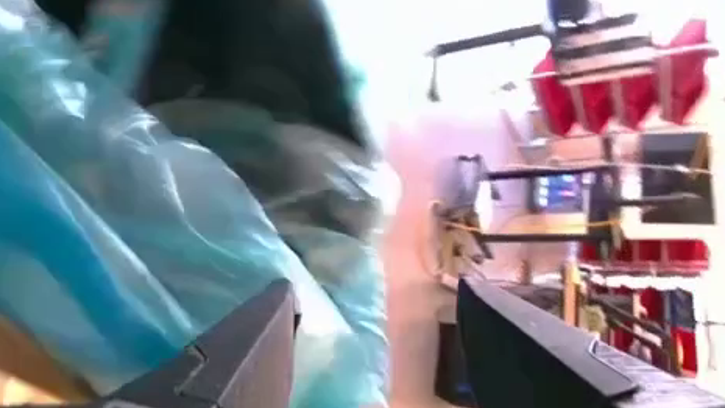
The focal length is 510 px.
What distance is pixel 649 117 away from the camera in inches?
158.36

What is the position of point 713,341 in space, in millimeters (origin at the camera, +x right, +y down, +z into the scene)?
(2583, 1020, 3831)

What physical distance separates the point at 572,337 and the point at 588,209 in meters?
3.686

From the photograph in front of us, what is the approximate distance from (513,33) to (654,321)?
219.6cm

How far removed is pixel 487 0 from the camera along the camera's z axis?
136.68 inches

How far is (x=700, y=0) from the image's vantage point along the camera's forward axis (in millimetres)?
3047

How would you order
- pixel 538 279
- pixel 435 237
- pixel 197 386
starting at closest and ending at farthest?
pixel 197 386 < pixel 435 237 < pixel 538 279

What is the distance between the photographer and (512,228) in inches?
152.06

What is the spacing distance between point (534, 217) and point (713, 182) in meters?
1.127

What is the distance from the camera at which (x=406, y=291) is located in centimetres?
287.1

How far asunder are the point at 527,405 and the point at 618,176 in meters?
3.696

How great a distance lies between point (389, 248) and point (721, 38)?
2441 mm

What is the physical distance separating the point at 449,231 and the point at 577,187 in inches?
40.36

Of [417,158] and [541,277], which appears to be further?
[541,277]

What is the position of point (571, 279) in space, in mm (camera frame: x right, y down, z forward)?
(1139, 415, 2823)

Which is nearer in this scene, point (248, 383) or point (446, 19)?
point (248, 383)

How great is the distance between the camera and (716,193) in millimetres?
3307

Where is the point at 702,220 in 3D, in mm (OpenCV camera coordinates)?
(2077, 102, 3196)

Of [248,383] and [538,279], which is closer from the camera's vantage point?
[248,383]

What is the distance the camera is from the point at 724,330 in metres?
3.818

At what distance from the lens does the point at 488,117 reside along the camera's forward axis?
420.0 centimetres

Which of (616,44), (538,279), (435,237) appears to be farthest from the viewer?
(538,279)

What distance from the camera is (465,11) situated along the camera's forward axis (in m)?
3.531
